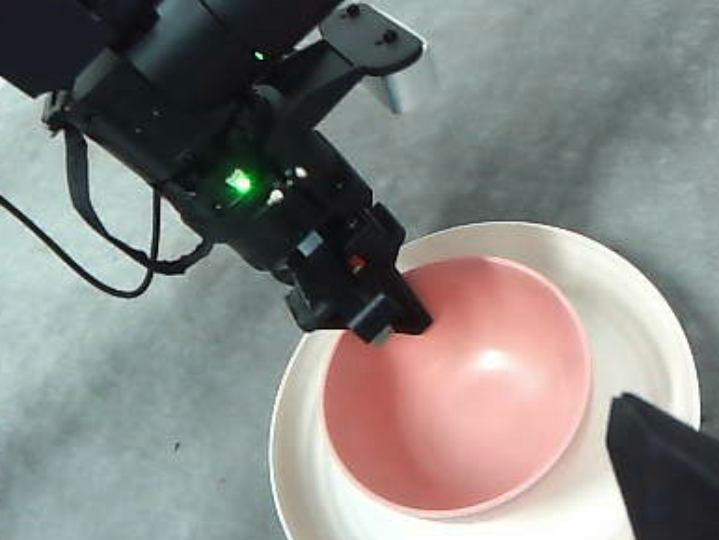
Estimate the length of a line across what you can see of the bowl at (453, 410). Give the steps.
Physical size ≈ 11.7 cm
Edges: (362, 482), (559, 290)
Size in pixels = √((559 - 362)² + (482 - 290)²) = 275 px
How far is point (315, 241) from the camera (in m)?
0.343
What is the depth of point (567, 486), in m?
0.360
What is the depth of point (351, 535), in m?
0.394
